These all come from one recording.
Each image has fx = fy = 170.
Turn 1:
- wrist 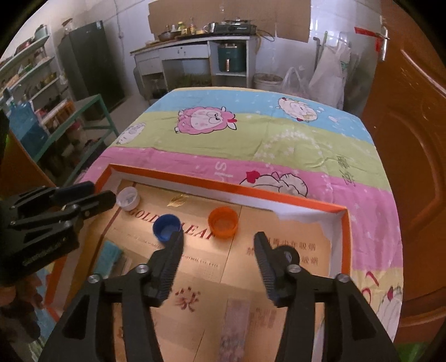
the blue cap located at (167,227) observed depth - 17 cm
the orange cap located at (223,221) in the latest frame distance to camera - 17 cm
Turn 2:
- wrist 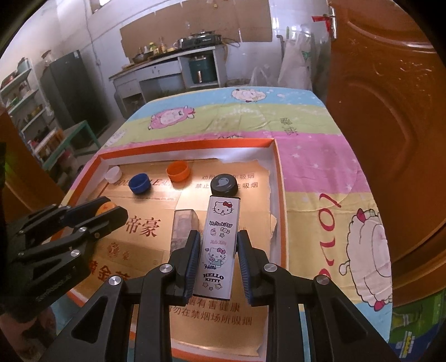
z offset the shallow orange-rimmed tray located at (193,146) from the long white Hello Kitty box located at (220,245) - 11 cm
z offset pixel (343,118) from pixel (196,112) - 22 cm
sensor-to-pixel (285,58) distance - 99 cm
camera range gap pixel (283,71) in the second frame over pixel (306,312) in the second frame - 98 cm
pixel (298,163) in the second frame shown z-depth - 21 cm
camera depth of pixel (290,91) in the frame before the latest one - 89 cm
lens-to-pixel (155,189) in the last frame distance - 22 cm
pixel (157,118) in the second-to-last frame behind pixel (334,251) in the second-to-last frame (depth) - 19 cm
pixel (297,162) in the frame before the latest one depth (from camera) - 22 cm
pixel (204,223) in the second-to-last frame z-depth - 18 cm
